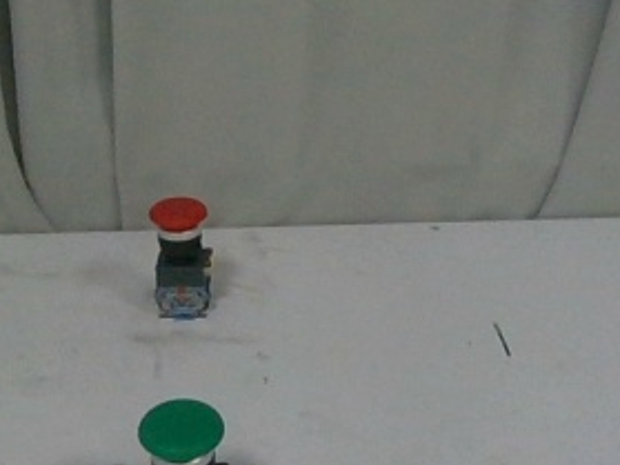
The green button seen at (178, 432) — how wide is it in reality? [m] I'd say 0.037 m.
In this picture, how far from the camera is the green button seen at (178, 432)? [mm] 386 mm.
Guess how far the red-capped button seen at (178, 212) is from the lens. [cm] Maybe 57.3 cm.
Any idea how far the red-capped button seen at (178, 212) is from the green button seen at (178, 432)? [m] ~0.217 m
